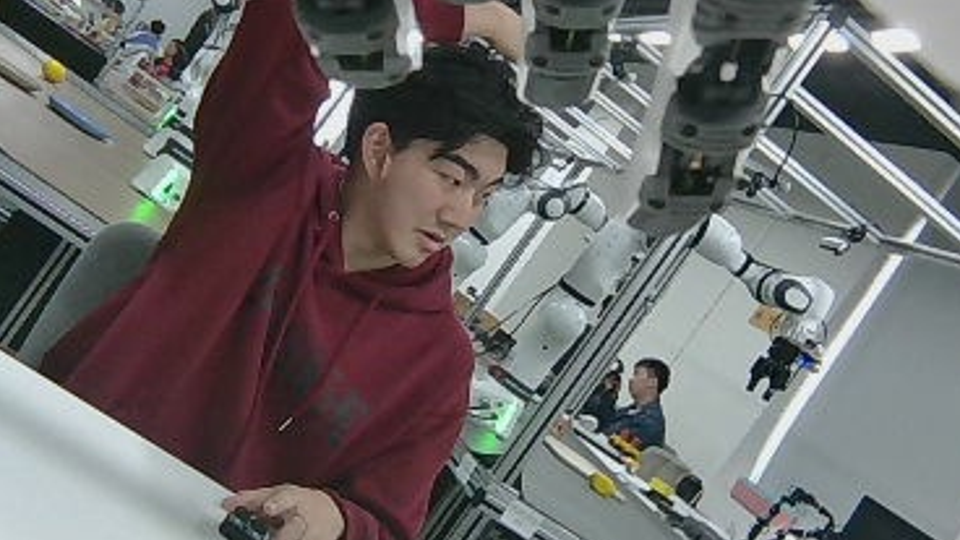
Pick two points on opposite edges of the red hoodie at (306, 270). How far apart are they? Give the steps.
Physical span ≈ 39.4 cm
Edge pixels: (183, 200), (471, 365)
Span in the image = √((471 − 183)² + (365 − 200)²) = 332 px
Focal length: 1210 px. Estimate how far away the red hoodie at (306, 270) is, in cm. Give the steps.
Depth = focal length × physical span ÷ span in the image = 1210 × 39.4 ÷ 332 = 143.6 cm
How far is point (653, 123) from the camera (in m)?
0.236
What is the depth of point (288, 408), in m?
1.384
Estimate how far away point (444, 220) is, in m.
1.358
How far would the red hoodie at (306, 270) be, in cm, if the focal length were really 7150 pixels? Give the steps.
Depth = focal length × physical span ÷ span in the image = 7150 × 39.4 ÷ 332 = 848.5 cm
